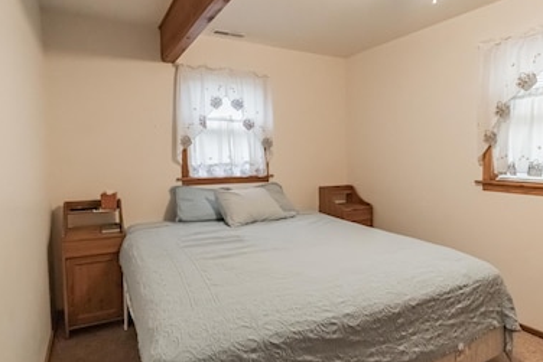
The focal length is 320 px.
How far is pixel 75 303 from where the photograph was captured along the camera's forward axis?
2.38m

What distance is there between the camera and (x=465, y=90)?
8.30 feet

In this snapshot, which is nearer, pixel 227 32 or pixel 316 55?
pixel 227 32

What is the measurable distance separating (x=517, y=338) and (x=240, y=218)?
2100mm

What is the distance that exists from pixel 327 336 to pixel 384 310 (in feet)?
0.99

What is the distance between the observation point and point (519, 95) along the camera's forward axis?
87.2 inches

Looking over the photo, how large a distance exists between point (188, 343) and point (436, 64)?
279cm

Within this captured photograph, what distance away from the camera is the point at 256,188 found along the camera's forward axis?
3.11 meters

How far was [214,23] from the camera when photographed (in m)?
2.58

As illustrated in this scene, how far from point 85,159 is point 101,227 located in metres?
0.56

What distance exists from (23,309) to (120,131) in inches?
60.9

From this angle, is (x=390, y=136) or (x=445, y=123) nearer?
(x=445, y=123)

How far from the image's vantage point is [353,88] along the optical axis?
365 cm

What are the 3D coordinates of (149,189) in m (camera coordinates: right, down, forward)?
(-1.07, 0.04, 2.88)

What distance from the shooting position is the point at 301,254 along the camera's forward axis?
205 centimetres

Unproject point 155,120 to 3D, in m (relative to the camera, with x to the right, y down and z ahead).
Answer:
(-1.04, -0.57, 2.83)

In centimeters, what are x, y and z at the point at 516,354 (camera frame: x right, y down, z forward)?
(151, 103, 220)

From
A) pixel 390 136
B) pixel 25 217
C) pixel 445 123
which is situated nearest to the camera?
pixel 25 217

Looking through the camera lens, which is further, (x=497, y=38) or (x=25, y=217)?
(x=497, y=38)

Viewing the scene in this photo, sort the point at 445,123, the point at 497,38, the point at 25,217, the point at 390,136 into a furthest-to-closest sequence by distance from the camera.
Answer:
the point at 390,136
the point at 445,123
the point at 497,38
the point at 25,217

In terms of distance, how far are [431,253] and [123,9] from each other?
2.77 meters

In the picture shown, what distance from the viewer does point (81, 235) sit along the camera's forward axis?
240cm

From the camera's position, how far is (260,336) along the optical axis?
1.26 metres
